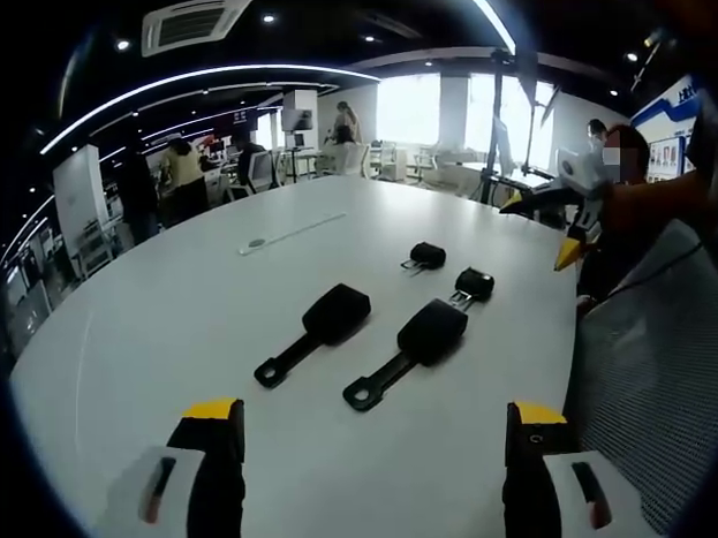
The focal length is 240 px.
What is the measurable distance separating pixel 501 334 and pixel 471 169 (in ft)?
7.190

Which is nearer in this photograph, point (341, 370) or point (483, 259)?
point (341, 370)

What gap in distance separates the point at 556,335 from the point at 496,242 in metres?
0.279

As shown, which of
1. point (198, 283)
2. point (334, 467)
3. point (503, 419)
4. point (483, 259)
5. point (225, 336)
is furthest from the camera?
point (483, 259)

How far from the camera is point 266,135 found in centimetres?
489.4

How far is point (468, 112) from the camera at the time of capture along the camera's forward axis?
3448 mm

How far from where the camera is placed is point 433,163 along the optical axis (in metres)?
4.128

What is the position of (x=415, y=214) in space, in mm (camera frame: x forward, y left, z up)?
(608, -144, 141)

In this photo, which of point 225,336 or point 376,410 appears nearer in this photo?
point 376,410

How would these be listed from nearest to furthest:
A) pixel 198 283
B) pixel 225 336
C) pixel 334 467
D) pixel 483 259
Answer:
pixel 334 467 → pixel 225 336 → pixel 198 283 → pixel 483 259

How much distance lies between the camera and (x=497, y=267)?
15.10 inches

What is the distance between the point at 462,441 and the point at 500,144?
4.004 feet

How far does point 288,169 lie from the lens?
3.507 meters

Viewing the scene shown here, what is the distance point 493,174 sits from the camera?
0.918m

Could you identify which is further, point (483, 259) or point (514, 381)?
point (483, 259)

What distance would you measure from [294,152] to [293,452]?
152.07 inches

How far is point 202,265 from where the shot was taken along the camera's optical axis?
0.415 metres

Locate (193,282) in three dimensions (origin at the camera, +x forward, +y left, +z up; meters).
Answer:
(0.361, 0.296, -0.019)

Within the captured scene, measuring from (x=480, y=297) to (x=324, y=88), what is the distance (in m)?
6.431

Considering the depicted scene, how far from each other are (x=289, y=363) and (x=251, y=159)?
2294mm

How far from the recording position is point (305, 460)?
0.477 ft

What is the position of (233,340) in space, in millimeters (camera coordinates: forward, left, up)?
(253, 150, -82)

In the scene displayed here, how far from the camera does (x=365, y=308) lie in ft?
0.928
